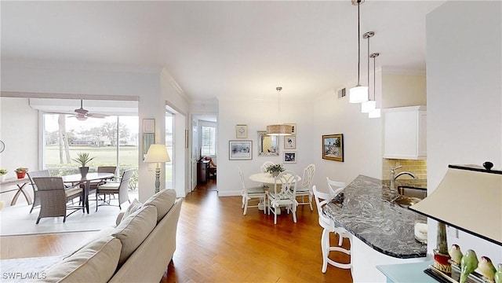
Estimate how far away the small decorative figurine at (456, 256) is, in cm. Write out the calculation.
Edges: (453, 243), (459, 266)
True size ~ 10.2 cm
Apparent size = sqrt((459 - 453)**2 + (266 - 243)**2) = 24 px
Focal length ~ 210 px
Distance from the camera = focal length * true size / apparent size = 210 * 10.2 / 24 = 89.2 cm
